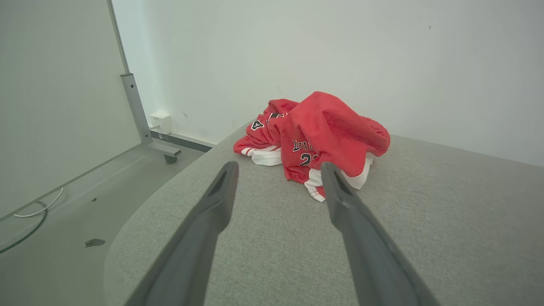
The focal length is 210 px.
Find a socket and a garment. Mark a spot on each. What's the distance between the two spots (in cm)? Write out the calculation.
Socket: pixel (159, 117), depth ≈ 97.4 cm
Garment: pixel (307, 133), depth ≈ 25.3 cm
Difference in the image plane ≈ 61.2 cm
Depth difference = 97.4 - 25.3 = 72.1 cm
Distance = √(difference in the image plane² + depth difference²) = √(61.2² + 72.1²) = 94.6 cm
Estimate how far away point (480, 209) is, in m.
0.272
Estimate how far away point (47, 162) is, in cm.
59.9
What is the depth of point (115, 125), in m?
0.783
